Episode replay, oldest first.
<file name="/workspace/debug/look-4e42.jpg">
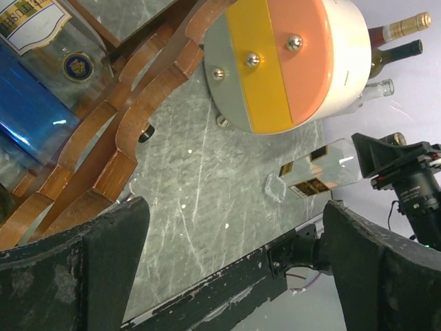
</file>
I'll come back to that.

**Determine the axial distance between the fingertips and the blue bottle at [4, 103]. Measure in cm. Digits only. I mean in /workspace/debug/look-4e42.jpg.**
13.5

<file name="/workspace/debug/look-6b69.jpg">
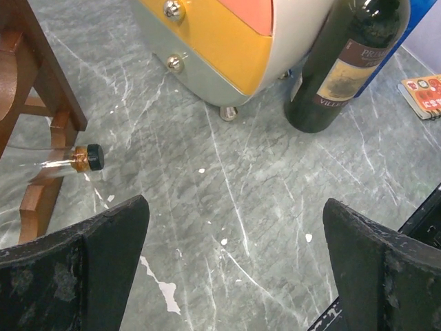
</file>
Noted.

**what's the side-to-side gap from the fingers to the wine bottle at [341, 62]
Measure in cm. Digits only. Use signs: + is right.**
10.4

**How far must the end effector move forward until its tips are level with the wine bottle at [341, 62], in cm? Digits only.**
20.5

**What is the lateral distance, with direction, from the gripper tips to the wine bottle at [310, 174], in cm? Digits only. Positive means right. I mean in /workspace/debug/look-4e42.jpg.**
11.8

